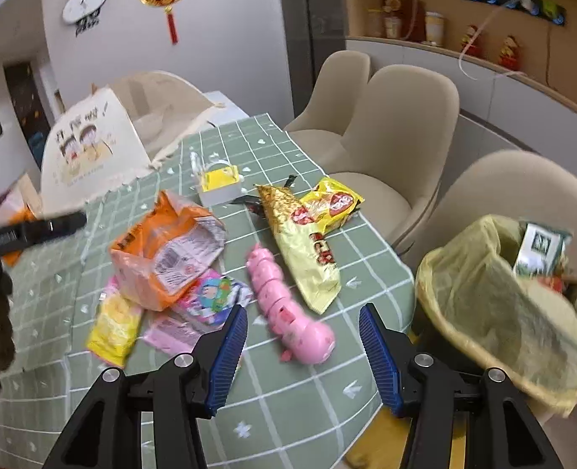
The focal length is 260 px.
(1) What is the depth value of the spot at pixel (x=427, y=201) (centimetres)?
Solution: 69.2
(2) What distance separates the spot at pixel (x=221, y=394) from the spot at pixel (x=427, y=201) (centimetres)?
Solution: 77.4
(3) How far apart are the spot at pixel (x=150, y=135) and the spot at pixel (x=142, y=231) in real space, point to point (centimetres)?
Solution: 54.3
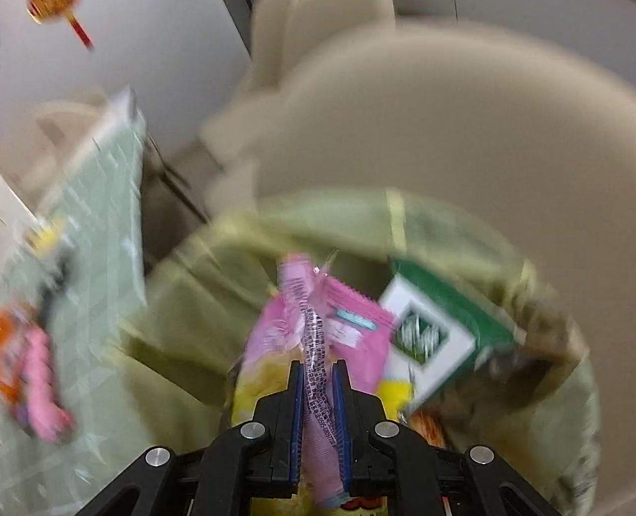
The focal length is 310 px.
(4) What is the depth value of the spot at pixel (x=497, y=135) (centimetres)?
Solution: 11.7
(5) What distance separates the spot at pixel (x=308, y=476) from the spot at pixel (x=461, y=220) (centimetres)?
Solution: 14.1
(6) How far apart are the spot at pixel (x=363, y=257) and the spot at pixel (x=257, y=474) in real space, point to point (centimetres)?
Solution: 12.3
